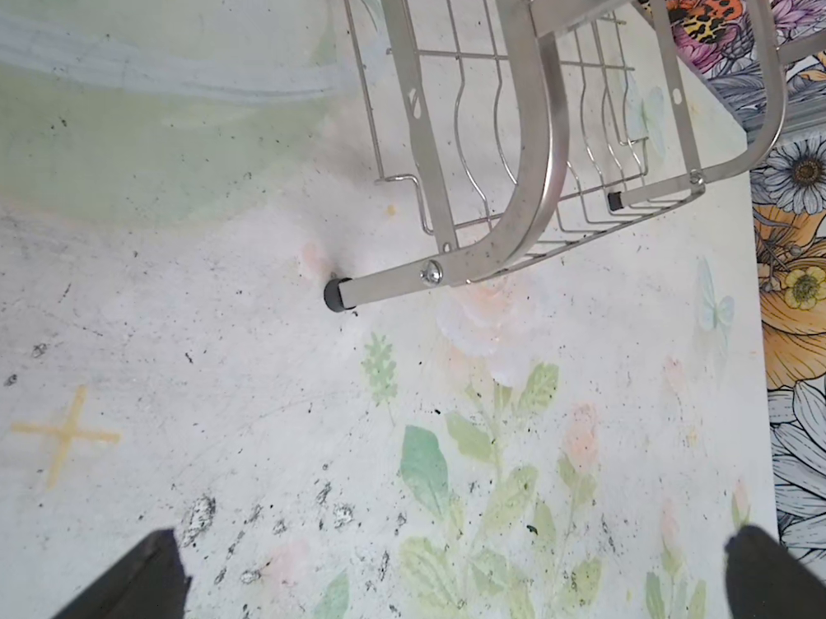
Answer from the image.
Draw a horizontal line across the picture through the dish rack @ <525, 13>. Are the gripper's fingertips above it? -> no
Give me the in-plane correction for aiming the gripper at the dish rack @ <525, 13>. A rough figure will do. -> right by 2 centimetres, up by 7 centimetres
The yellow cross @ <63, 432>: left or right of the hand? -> left
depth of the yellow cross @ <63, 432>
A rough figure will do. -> 20 centimetres
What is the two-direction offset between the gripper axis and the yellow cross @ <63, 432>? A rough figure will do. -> left by 14 centimetres, down by 5 centimetres
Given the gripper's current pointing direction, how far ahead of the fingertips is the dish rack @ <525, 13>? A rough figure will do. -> 12 centimetres
